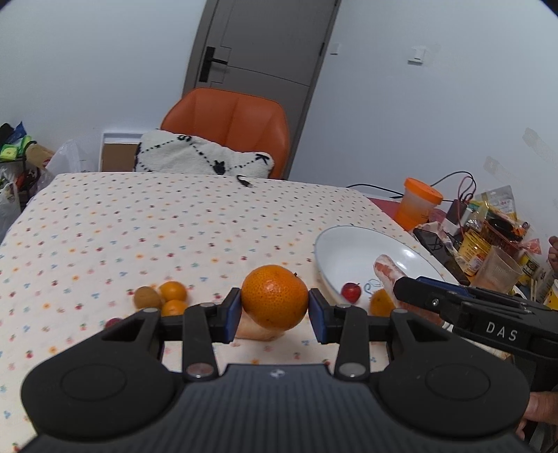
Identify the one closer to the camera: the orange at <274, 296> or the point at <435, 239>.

The orange at <274, 296>

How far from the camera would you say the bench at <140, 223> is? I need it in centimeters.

31.8 centimeters

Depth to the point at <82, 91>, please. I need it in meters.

1.070 meters

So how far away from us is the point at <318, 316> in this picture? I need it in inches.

4.5 inches

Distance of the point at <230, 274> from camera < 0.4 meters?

Yes

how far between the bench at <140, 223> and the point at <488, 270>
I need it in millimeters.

567 millimeters

